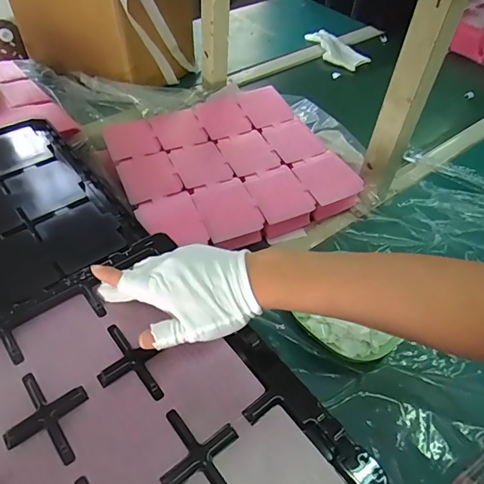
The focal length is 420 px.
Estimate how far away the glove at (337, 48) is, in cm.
107.9
